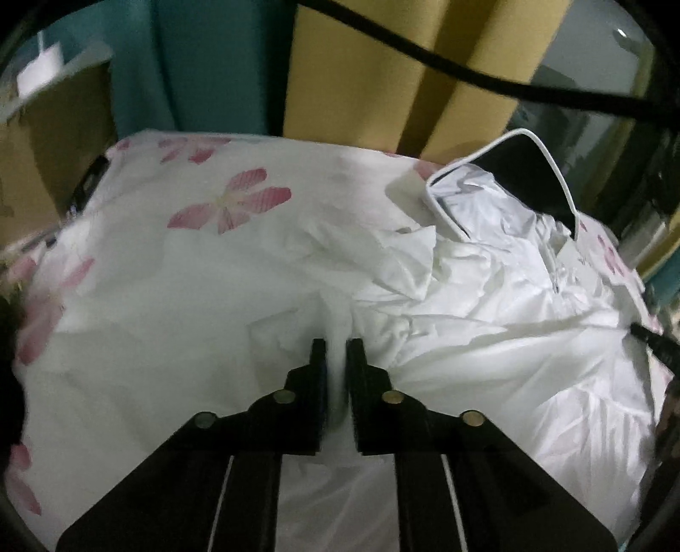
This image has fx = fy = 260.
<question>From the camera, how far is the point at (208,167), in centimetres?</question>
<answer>20.8 cm</answer>
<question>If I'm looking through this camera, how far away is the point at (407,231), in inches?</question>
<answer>8.1 in</answer>
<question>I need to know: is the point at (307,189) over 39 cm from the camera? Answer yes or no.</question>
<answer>No</answer>
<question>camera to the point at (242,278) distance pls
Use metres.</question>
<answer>0.135 m</answer>
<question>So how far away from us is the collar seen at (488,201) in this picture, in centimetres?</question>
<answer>24.5 cm</answer>
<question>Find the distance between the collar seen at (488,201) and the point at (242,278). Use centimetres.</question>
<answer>25.9 cm</answer>
